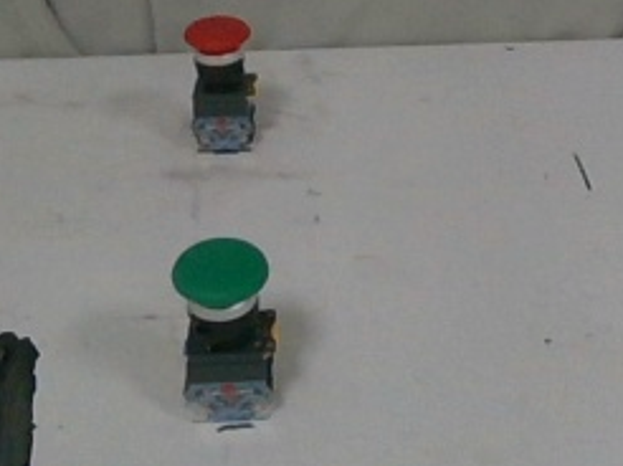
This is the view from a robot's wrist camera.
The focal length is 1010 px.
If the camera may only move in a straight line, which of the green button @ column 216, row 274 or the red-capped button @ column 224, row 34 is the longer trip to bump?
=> The red-capped button.
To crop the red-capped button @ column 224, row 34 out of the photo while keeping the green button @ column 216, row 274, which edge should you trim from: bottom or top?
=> Top.
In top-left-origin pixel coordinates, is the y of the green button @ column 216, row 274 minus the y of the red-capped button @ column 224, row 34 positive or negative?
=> Positive.
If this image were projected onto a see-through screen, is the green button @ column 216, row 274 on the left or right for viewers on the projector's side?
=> Left.
